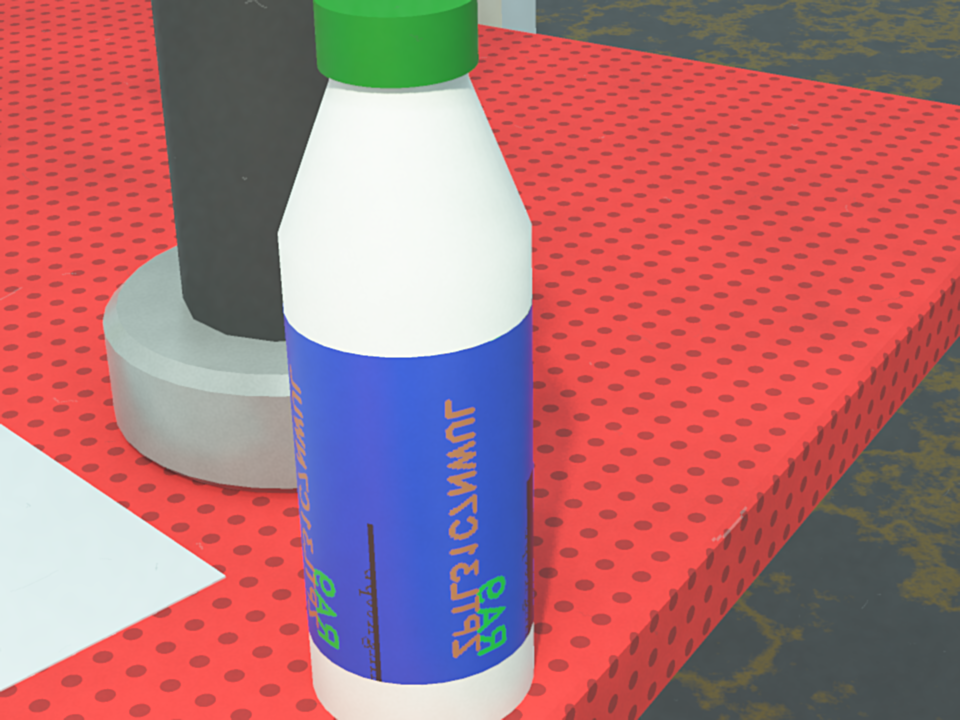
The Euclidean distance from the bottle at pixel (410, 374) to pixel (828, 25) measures 3381 millimetres.
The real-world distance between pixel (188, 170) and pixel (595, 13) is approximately 3302 millimetres.
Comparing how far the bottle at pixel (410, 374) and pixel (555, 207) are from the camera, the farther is pixel (555, 207).
